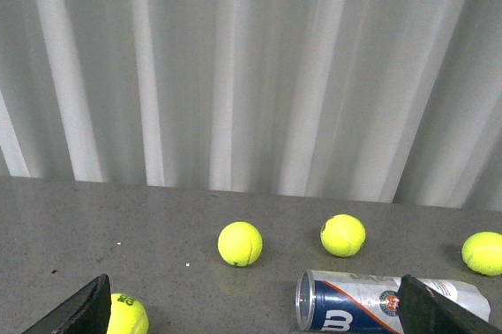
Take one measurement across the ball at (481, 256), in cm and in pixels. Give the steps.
Physical span ≈ 6.4 cm
Edges: (481, 232), (481, 273)
Apparent span = 273 - 232 = 41 px
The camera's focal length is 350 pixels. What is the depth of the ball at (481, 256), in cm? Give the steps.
Depth = focal length · physical span / apparent span = 350 · 6.4 / 41 = 54.6 cm
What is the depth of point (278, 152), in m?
0.706
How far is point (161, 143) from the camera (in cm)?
68.4
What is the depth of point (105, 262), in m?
0.526
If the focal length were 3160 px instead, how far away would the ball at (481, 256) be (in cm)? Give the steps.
Depth = focal length · physical span / apparent span = 3160 · 6.4 / 41 = 493.3 cm
